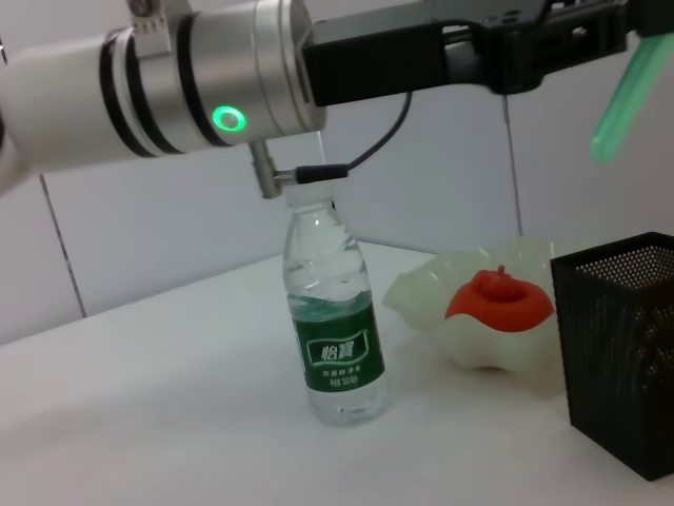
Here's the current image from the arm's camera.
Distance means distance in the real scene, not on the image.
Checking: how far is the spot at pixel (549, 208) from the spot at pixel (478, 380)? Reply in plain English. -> 24.4 cm or so.
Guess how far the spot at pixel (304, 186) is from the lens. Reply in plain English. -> I'd say 41.1 cm.
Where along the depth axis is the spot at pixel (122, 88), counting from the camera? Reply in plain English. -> It's about 33.3 cm away.
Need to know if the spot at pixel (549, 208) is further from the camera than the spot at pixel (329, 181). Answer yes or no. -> yes
